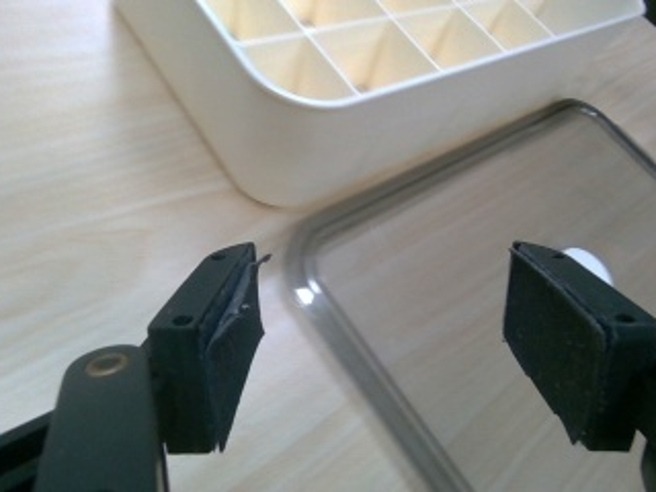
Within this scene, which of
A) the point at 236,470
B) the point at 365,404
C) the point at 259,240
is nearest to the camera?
the point at 236,470

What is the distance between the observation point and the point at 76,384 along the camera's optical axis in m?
0.064

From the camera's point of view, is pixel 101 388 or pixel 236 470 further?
pixel 236 470

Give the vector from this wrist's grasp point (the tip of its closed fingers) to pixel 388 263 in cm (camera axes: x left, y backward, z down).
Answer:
(-1.8, -11.1, 0.1)

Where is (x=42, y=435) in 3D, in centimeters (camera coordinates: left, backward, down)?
(3.9, -6.2, 2.6)

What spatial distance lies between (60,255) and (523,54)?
0.755 ft

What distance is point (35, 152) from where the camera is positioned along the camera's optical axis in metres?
0.201

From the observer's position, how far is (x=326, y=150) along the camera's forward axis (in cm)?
19.0

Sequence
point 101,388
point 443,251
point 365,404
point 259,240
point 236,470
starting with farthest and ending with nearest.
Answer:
1. point 443,251
2. point 259,240
3. point 365,404
4. point 236,470
5. point 101,388

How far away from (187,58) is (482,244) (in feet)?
0.580

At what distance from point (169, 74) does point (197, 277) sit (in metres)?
0.179

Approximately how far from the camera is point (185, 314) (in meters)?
0.073

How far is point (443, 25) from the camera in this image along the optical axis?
0.277m

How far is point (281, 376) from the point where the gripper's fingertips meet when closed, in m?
0.090

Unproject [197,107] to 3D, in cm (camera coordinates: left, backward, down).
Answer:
(6.2, -21.2, -6.5)

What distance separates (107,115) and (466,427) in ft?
0.735

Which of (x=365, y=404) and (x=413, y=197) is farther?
(x=413, y=197)

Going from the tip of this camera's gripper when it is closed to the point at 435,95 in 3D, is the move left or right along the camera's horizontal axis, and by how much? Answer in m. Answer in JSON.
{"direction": "right", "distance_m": 0.035}

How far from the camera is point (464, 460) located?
18.7cm

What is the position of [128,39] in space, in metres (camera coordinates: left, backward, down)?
(0.111, -0.249, -0.114)

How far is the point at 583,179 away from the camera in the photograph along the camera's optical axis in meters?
0.302

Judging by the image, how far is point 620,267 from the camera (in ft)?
0.886

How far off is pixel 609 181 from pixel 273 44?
9.95 inches

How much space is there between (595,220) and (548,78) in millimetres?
96

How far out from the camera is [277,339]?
190 millimetres

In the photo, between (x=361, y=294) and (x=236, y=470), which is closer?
(x=236, y=470)

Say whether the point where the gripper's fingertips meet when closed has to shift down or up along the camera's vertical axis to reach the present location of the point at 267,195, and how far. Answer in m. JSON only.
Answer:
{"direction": "up", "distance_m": 0.031}
